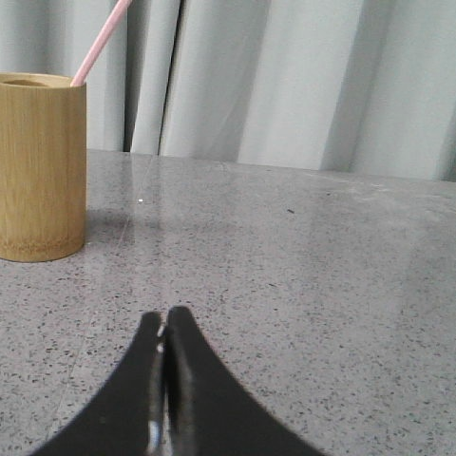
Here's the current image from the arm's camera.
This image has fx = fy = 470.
- how far ahead along the gripper direction is the holder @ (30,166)
Give it in cm. Answer in a sentence.
- Only counting the approach direction, the holder is forward of the fingertip plane by 21.2 centimeters.
- Does the chopstick lie on the left-hand or right-hand side of the gripper? Answer in a sentence.
- With respect to the fingers, the chopstick is located on the left.
- Is the holder left or right of the robot hand? Answer in a sentence.
- Aligning the TCP with the holder requires a shift to the left.
